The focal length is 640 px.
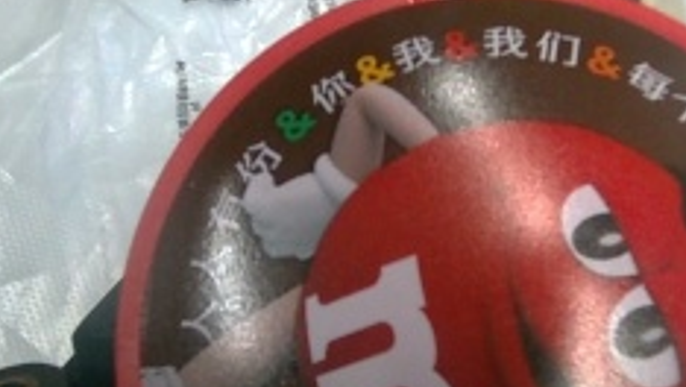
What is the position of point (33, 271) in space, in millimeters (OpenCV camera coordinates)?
(-71, 18, 153)

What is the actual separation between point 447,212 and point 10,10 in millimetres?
162

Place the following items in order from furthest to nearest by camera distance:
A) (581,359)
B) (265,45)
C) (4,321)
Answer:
(265,45), (4,321), (581,359)

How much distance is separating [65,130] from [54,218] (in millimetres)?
49

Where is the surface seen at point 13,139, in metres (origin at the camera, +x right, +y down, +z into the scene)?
(-0.078, -0.013, 0.159)

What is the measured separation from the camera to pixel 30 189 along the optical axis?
0.157m

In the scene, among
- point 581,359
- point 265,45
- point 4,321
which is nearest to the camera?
point 581,359

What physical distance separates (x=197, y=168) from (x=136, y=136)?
0.496ft

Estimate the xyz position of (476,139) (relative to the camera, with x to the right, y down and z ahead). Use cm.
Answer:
(1.0, -0.4, 4.9)

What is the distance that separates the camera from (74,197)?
18.7 centimetres

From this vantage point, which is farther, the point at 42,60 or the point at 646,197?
the point at 42,60

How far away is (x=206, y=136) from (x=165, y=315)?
1.5cm

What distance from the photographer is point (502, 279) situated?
4.5 centimetres

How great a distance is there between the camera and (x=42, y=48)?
0.167 m

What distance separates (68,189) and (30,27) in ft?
0.147

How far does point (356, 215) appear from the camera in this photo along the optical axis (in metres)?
0.048

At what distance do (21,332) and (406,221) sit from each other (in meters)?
0.129

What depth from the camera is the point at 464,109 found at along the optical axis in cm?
5.0

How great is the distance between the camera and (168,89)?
0.200m

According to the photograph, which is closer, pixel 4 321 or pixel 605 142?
pixel 605 142

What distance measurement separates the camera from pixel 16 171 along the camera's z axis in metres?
0.156

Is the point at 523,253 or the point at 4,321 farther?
the point at 4,321

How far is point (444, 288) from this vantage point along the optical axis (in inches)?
1.80
